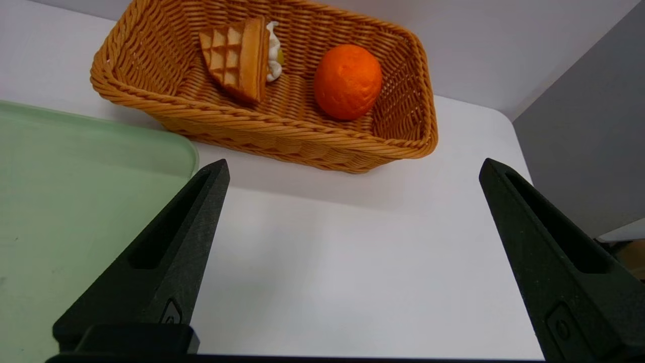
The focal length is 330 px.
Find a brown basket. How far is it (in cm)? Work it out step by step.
Location: (151, 77)
Endpoints: (107, 37), (434, 112)
Apparent span = sqrt((434 - 107)^2 + (112 - 37)^2) = 335 px
True span ≈ 29.7 cm
Depth = focal length * true span / apparent span = 330 * 29.7 / 335 = 29.3 cm
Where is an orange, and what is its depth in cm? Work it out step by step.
Location: (348, 78)
Endpoints: (331, 115), (363, 48)
Apparent span = sqrt((363 - 331)^2 + (115 - 48)^2) = 74 px
True span ≈ 7.7 cm
Depth = focal length * true span / apparent span = 330 * 7.7 / 74 = 34.3 cm
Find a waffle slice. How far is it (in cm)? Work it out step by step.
Location: (234, 42)
Endpoints: (231, 24), (250, 102)
Apparent span = sqrt((250 - 231)^2 + (102 - 24)^2) = 80 px
True span ≈ 8.4 cm
Depth = focal length * true span / apparent span = 330 * 8.4 / 80 = 34.6 cm
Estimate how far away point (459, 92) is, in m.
0.470
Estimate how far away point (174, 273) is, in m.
0.075
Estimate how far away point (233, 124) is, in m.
0.257
